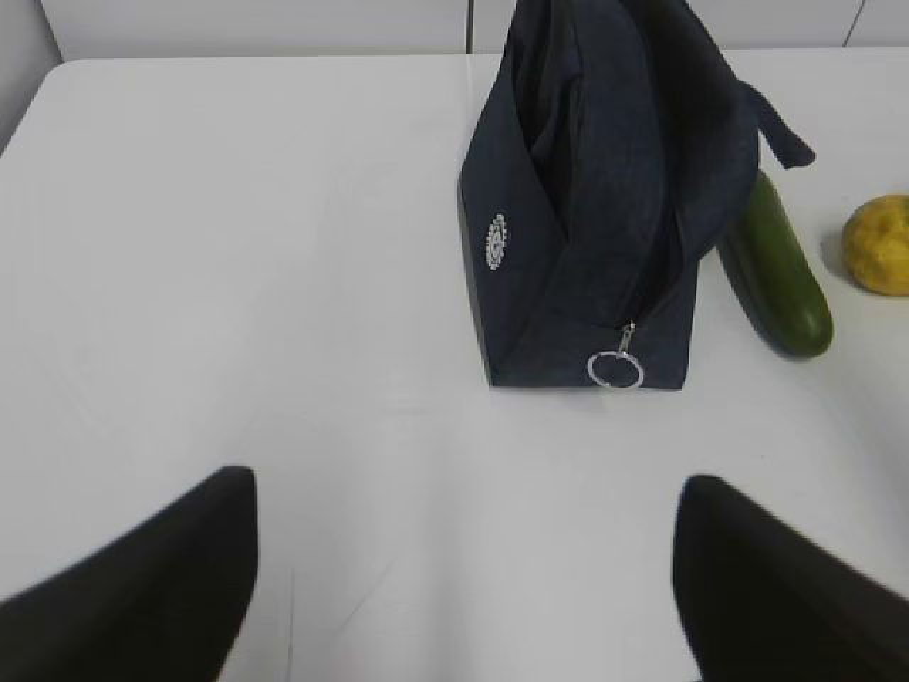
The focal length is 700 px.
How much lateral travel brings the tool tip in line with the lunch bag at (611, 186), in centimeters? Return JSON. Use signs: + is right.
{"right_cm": 5.5}
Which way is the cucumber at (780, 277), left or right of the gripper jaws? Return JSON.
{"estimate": "right"}
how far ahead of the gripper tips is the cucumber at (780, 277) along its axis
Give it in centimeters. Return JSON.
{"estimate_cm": 24.4}
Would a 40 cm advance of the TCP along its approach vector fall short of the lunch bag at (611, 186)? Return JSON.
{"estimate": false}
